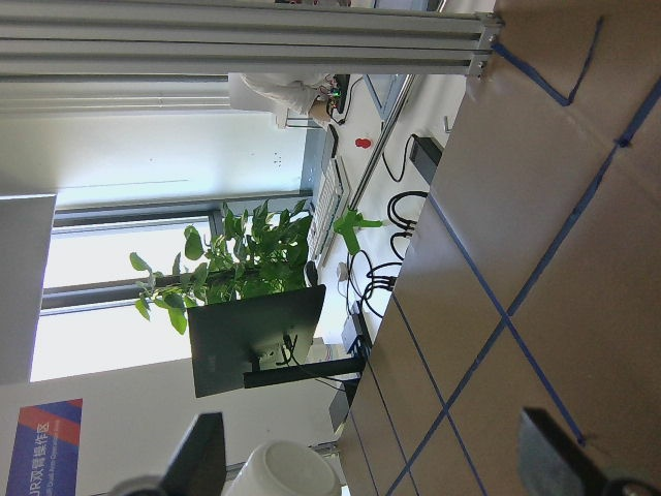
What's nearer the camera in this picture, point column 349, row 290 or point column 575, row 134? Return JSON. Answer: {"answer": "point column 575, row 134"}
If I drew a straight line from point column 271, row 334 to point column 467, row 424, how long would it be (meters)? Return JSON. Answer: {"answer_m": 0.600}
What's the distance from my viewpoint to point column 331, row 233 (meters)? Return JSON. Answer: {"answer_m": 1.470}
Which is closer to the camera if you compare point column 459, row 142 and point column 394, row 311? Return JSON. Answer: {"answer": "point column 459, row 142"}
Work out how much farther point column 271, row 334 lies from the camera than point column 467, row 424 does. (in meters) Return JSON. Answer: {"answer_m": 0.486}
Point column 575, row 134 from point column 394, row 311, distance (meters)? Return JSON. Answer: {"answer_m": 0.520}
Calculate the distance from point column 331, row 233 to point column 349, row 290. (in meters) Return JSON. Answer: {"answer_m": 0.211}
